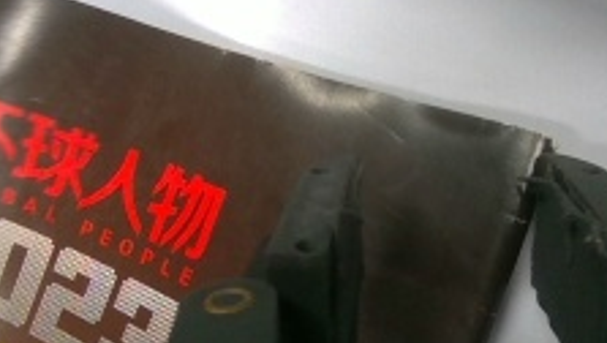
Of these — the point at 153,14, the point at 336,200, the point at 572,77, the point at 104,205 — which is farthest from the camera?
the point at 153,14

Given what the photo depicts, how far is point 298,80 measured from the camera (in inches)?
4.63

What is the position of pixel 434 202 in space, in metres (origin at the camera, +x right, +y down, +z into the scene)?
(0.021, 0.005, 0.093)

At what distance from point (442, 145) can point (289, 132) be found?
0.031 metres

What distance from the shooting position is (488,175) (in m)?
0.089

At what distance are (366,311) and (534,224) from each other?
0.030 m

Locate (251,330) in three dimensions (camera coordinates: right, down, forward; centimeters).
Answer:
(-0.5, 1.7, 6.3)

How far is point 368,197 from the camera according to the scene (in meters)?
0.098

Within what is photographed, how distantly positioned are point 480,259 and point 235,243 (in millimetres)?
45

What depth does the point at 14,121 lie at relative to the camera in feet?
0.536

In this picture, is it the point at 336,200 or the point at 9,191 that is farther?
the point at 9,191

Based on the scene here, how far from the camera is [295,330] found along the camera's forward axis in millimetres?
72

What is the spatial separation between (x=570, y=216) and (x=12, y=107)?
145mm

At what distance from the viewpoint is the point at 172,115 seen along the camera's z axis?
130mm

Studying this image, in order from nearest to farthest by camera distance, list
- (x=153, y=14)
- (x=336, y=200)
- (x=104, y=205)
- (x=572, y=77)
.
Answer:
1. (x=336, y=200)
2. (x=572, y=77)
3. (x=104, y=205)
4. (x=153, y=14)

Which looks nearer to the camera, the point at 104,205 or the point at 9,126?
the point at 104,205

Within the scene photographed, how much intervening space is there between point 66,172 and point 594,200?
0.383 ft

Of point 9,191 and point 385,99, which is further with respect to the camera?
point 9,191

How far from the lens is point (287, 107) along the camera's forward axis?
0.377 ft

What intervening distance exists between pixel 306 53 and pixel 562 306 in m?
0.083

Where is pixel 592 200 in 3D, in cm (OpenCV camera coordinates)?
(3.7, 0.4, 7.1)

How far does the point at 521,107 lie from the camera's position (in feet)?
0.361

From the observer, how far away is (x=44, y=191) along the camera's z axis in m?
0.149
